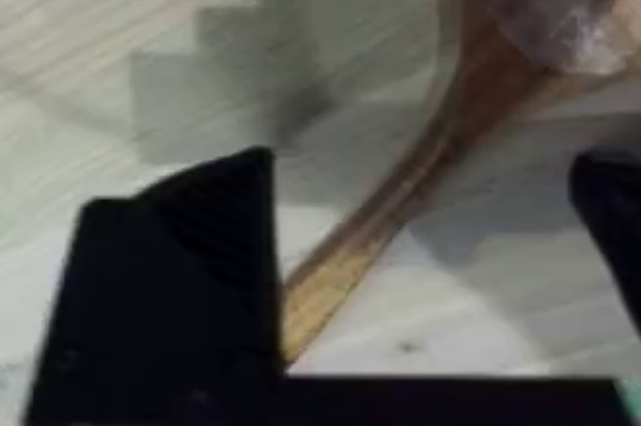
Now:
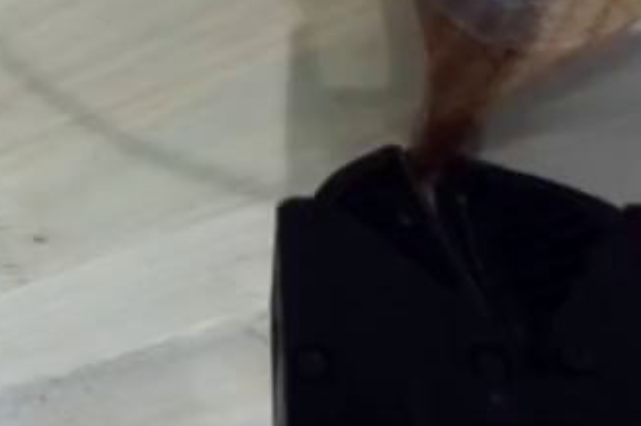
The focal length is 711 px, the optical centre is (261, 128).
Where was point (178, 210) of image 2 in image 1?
[113, 182]
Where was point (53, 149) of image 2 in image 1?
out of view
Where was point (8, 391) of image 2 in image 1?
out of view
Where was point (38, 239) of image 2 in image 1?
out of view
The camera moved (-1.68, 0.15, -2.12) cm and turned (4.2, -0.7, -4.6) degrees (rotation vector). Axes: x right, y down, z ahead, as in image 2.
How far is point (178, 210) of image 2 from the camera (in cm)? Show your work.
Match in image 1: (113, 182)
Lens distortion: small
Corrected for the turn = (113, 182) rotated by (-4.2, 0.7, 4.6) degrees = (115, 223)
Shift in x = 115 - 178 = -63 px
Pixels from centre = 115 - 261 = -146 px
Depth = (focal length · move right - pixels from centre · move ahead) / shift = (711 · (-1.68) - (-146) · (-2.12)) / (-63) = (-1194.48 - 309.52) / (-63) = -1504 / (-63) = 23.9 cm
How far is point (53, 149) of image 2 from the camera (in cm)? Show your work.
Match in image 1: out of view, so can't triangulate
Depth by eye ≈ 23.2 cm
